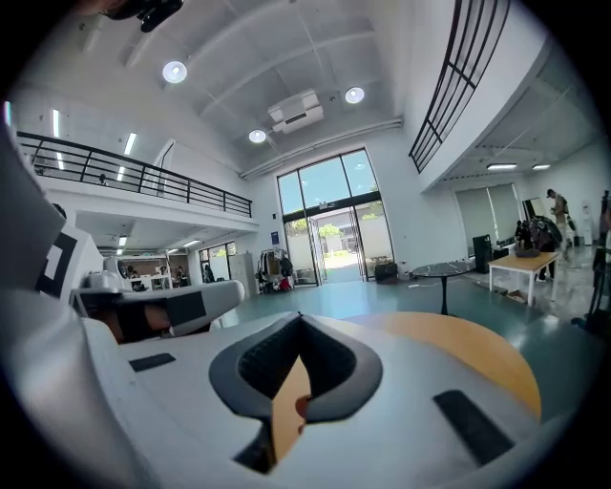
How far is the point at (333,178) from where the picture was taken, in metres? 4.350 metres
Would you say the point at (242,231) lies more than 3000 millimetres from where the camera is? Yep
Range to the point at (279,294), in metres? 4.227 metres
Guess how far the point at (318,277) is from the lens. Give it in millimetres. 4555 millimetres
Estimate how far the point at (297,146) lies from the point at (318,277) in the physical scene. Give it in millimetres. 4435 millimetres
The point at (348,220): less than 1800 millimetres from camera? Nope
